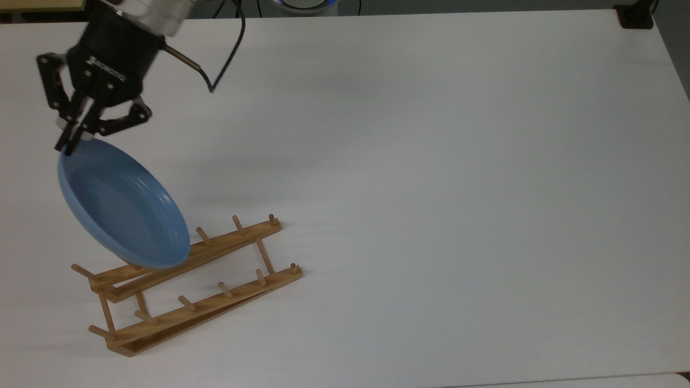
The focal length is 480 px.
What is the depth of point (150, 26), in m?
0.517
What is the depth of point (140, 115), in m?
0.556
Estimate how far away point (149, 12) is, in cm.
49.5
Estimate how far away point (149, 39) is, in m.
0.516
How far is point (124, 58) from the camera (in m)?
0.512
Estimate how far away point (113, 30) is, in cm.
50.0
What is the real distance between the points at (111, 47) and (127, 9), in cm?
4.3
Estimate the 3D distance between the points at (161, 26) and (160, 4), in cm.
2.3
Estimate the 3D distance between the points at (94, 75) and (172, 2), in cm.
12.2
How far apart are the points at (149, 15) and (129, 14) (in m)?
0.024
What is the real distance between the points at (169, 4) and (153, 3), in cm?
1.6
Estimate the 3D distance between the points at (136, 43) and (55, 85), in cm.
10.5
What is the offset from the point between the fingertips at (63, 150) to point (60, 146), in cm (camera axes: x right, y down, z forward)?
0.1, -0.4, -0.9
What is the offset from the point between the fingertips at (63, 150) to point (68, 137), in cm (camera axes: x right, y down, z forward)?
0.6, -1.5, -0.1
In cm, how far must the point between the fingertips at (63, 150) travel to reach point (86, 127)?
4.6
